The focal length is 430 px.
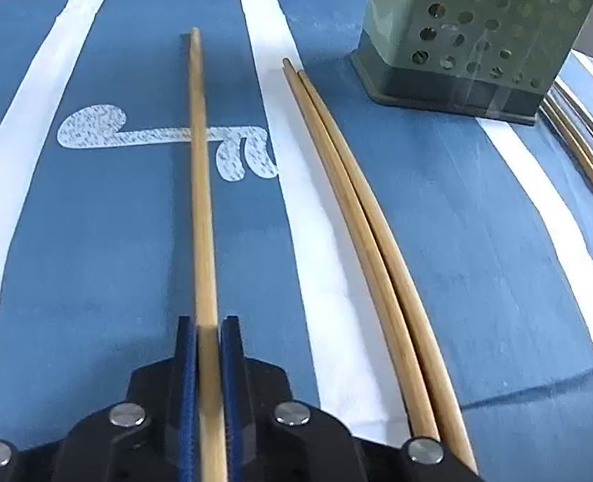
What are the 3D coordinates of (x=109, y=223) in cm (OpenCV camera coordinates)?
(-6.8, -0.6, 14.8)

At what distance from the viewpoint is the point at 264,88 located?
8.53 inches

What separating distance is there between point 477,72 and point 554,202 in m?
0.083

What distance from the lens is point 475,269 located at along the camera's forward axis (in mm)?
168

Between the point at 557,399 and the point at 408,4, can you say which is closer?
the point at 557,399

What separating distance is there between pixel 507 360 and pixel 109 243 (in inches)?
6.04

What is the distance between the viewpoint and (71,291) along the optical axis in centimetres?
12.8

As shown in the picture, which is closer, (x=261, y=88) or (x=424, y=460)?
(x=424, y=460)

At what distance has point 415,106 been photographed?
0.755ft

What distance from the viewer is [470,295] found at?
0.160 metres

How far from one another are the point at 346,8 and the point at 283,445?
32.1cm

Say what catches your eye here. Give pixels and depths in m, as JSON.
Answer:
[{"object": "green perforated utensil holder", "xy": [484, 0], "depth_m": 0.180}, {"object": "bamboo chopstick", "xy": [199, 183], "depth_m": 0.160}]

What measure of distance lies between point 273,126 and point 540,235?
0.466ft

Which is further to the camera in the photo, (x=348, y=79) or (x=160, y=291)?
(x=348, y=79)

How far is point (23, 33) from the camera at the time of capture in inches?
8.76

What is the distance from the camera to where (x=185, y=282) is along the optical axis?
0.459ft

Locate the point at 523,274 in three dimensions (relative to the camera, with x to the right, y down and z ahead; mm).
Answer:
(102, 15, 172)

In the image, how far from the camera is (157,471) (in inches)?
2.56
